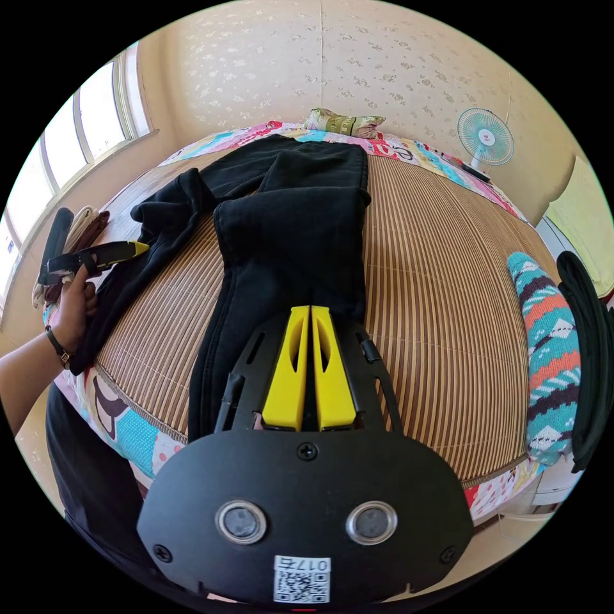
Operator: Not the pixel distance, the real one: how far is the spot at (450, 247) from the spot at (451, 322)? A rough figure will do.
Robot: Somewhere around 18 cm.
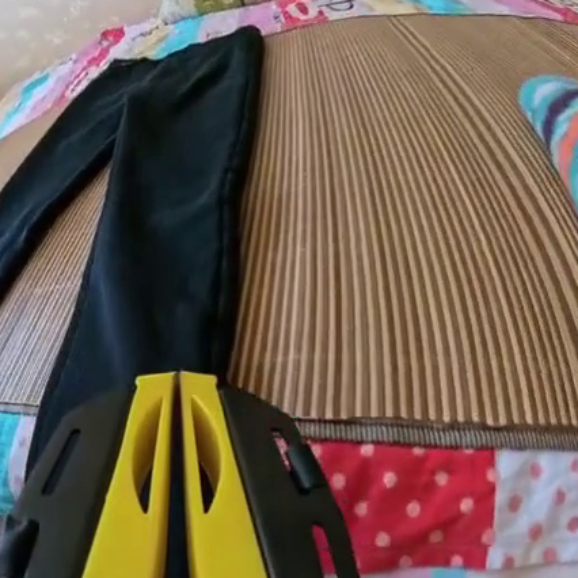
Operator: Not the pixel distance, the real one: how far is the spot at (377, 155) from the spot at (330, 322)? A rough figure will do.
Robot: Somewhere around 25 cm.
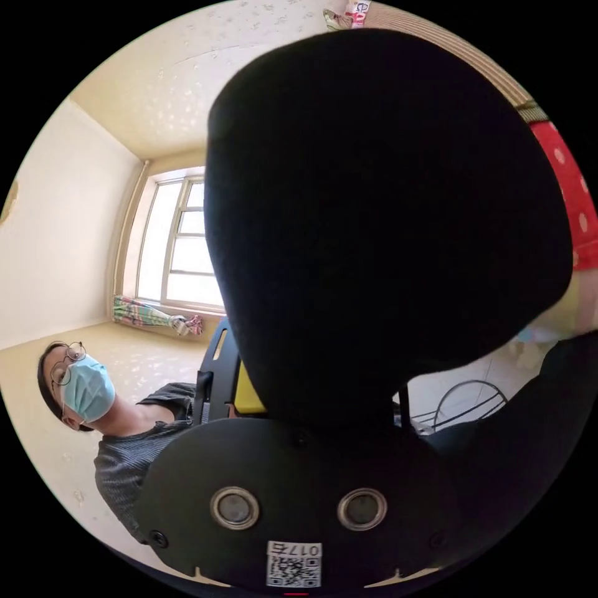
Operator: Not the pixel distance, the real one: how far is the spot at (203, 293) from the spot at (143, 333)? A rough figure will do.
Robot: Somewhere around 108 cm.
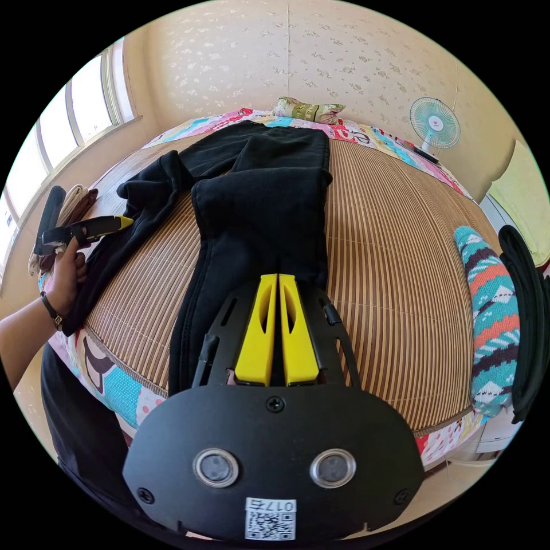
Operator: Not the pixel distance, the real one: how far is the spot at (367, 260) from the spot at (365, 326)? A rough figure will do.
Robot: Somewhere around 10 cm.
